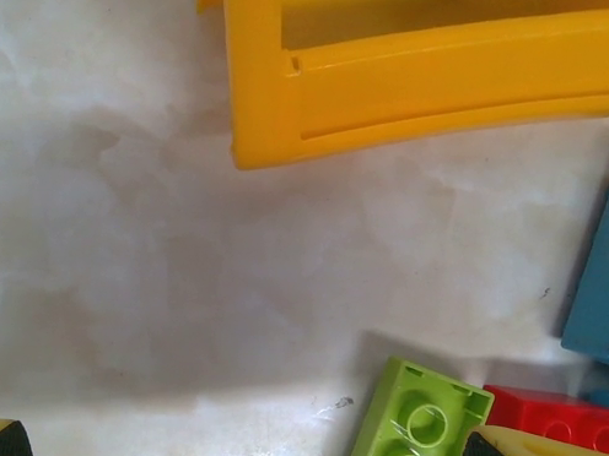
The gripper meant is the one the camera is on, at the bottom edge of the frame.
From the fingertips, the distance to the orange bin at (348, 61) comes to 3.3 in.
